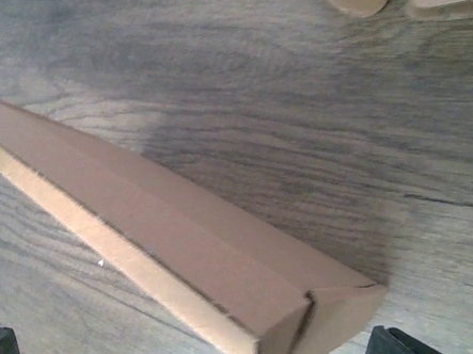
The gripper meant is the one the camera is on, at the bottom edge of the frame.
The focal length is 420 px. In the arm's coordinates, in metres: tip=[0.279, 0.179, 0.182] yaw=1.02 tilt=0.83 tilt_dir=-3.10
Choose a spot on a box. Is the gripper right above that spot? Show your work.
Box: pixel (263, 295)
Going straight down, the gripper lands at: (222, 346)
Error right in the picture ≈ 0.007 m
Error up in the picture ≈ 0.013 m
Picture right, in the arm's axes = (cos(yaw), sin(yaw)) = (cos(1.02), sin(1.02)) = (0.523, 0.852)
Picture up, in the arm's axes = (-sin(yaw), cos(yaw)) = (-0.852, 0.523)
Move = error right × picture right + error up × picture up = 0.007 × (0.523, 0.852) + 0.013 × (-0.852, 0.523) = (-0.007, 0.013) m
Goal = tip + move = (0.279, 0.179) + (-0.007, 0.013) = (0.272, 0.192) m
Distance to move = √((-0.007)² + 0.013²) = 0.015 m
Lined up (within 0.02 m)? 0.015 < 0.02, so yes
